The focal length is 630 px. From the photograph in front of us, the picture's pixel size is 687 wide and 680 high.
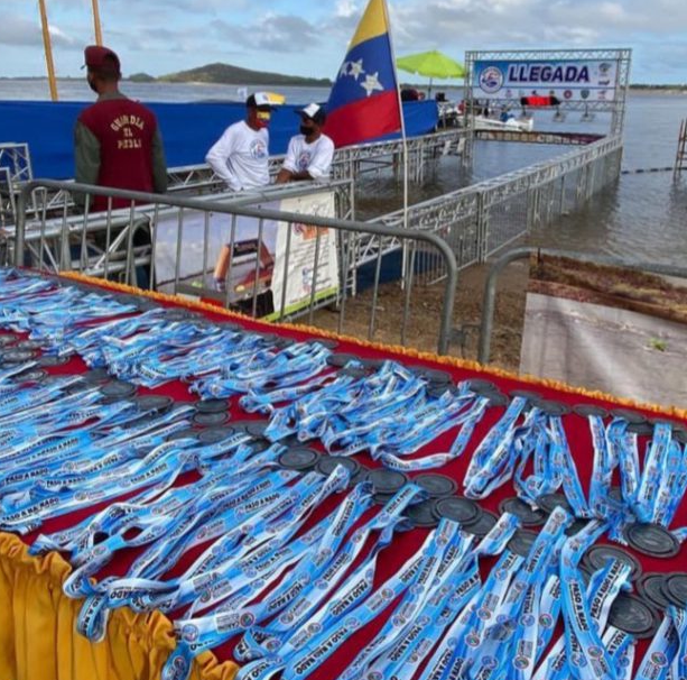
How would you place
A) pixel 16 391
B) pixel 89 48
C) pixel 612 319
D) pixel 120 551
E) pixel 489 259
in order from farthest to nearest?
pixel 489 259
pixel 89 48
pixel 612 319
pixel 16 391
pixel 120 551

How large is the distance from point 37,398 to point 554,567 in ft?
4.64

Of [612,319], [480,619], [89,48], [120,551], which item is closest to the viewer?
[480,619]

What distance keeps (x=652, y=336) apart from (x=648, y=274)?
12.0 inches

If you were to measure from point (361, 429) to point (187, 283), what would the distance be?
397 centimetres

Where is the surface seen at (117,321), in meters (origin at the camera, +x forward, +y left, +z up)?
(2.47, 0.83, 0.08)

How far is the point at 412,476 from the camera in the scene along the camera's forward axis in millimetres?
1492

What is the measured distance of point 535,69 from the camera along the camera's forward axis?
17.7 metres

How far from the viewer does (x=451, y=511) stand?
1.35 m

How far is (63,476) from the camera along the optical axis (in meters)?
1.52

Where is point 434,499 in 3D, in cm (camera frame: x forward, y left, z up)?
(139, -20, -34)

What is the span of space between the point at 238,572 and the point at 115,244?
15.4ft

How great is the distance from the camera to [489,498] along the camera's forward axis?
1.42 m

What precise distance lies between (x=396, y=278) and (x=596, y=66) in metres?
12.3

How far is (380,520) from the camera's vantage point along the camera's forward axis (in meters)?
1.31

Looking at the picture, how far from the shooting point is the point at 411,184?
1978 cm

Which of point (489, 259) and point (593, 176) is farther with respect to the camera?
point (593, 176)

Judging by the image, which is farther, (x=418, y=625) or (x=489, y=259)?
(x=489, y=259)

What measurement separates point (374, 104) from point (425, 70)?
1739 cm

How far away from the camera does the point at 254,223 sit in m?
5.48

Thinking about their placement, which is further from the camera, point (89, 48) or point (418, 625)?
point (89, 48)

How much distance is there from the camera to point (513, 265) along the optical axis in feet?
34.4

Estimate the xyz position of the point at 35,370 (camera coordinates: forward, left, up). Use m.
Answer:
(2.06, 0.92, -0.08)
